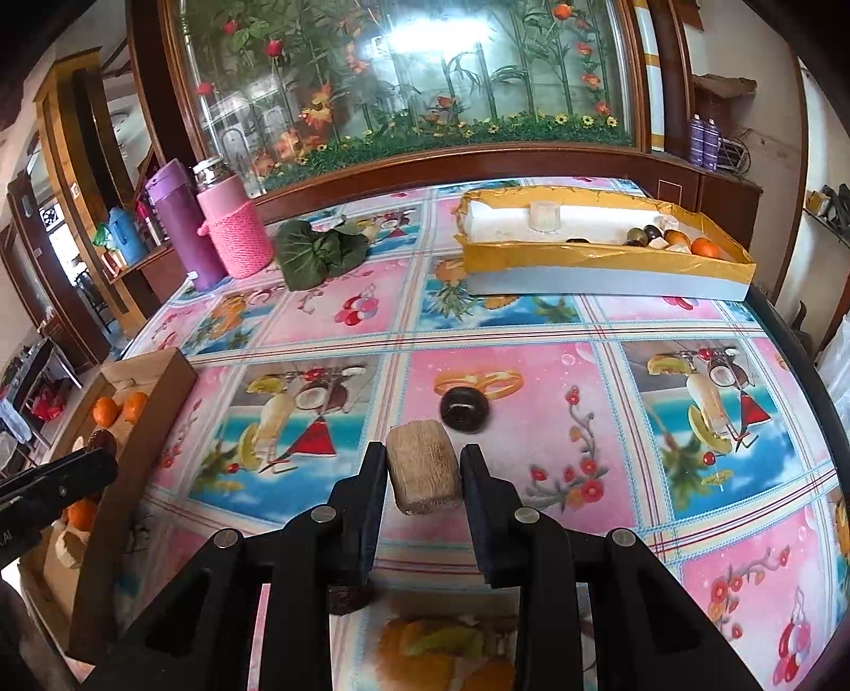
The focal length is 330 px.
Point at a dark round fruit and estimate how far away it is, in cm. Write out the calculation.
Position in the image: (464, 409)
Opposite edges: (439, 410), (491, 410)
Size in pixels = 491 - 439 = 52 px
Physical size ≈ 2.7 cm
Distance from the camera = focal length * physical size / size in pixels = 330 * 2.7 / 52 = 17.1 cm
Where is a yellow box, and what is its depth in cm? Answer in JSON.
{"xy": [606, 261], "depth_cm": 20.6}
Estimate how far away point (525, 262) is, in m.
0.223
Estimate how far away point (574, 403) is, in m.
0.172
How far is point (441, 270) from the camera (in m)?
0.303
